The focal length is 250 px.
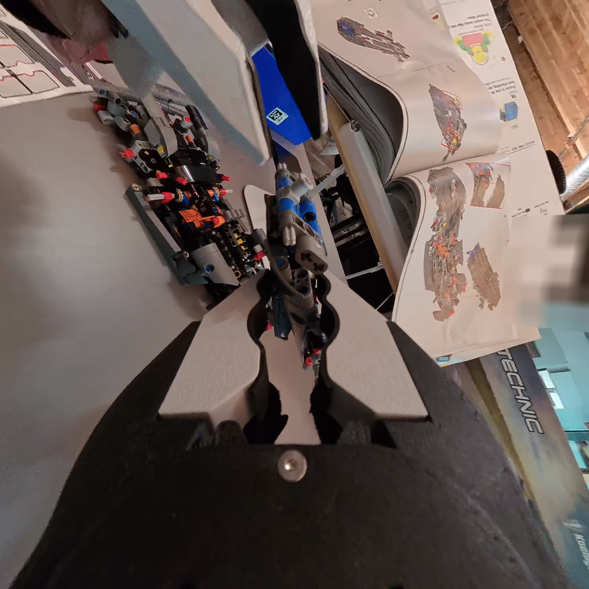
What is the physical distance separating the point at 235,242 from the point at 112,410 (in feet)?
0.76

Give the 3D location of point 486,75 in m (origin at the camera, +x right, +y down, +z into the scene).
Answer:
(0.271, -0.309, 0.348)

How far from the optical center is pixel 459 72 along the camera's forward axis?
298 millimetres

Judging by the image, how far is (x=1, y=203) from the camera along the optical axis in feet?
0.53

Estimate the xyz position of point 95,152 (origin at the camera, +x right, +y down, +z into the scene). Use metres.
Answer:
(-0.177, -0.127, 0.220)

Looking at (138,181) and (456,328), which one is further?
(456,328)

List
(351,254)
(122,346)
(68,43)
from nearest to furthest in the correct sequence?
(68,43) → (122,346) → (351,254)

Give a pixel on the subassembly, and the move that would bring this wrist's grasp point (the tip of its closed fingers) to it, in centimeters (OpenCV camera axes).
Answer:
[296,223], offset (0.0, -1.1, -6.3)

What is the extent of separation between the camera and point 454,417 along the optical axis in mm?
62

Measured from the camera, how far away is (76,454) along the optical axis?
15.4 centimetres

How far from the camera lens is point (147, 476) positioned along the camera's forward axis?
0.157ft

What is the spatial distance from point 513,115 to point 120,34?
1.618 ft

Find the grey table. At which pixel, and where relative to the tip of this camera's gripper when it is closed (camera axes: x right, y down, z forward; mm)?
(63, 286), offset (-163, 10, 22)

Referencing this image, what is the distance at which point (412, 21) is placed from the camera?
1.016ft

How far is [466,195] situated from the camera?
0.921 ft

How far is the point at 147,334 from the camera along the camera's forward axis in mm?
208

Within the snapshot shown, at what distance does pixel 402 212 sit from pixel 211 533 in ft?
1.05

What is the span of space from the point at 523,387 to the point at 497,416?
0.183ft

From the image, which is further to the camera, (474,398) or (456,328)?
(474,398)
